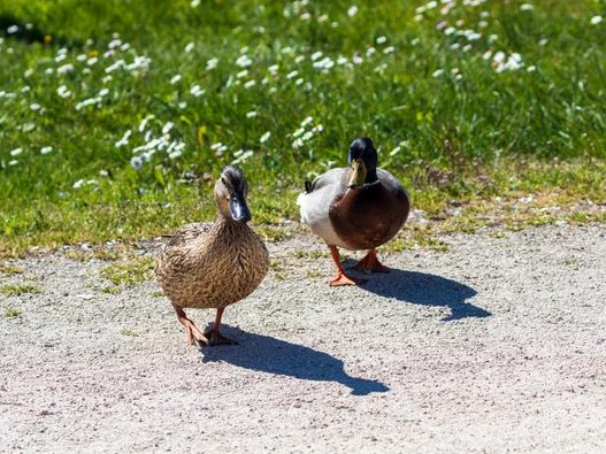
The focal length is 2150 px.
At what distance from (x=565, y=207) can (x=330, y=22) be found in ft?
30.9

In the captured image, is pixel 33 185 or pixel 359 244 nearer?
pixel 359 244

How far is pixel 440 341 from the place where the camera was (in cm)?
1113

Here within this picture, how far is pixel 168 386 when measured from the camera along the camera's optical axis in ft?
33.3

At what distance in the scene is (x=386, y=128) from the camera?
1814 cm

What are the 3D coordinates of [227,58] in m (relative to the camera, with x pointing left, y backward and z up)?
(0.79, -22.33, 1.75)

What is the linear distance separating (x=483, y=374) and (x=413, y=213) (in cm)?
552

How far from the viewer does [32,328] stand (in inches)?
466

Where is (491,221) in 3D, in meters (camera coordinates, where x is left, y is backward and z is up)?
(-1.33, -15.23, 0.04)

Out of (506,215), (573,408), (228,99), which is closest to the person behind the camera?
(573,408)

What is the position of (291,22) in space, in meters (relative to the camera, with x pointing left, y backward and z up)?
(0.13, -25.06, 2.38)

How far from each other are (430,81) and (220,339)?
910 cm

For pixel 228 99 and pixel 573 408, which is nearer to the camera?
pixel 573 408

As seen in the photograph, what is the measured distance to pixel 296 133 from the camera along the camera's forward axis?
687 inches

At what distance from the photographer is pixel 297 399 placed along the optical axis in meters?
9.77

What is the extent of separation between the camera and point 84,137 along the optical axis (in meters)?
19.0

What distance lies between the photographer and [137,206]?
52.4 ft

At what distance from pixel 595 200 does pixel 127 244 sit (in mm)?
3539

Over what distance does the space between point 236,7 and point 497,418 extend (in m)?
18.1

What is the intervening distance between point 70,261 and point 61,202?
2.51m

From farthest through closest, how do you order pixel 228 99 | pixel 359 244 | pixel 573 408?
pixel 228 99 → pixel 359 244 → pixel 573 408

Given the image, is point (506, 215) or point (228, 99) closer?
point (506, 215)

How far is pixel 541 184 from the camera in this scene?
16.5m
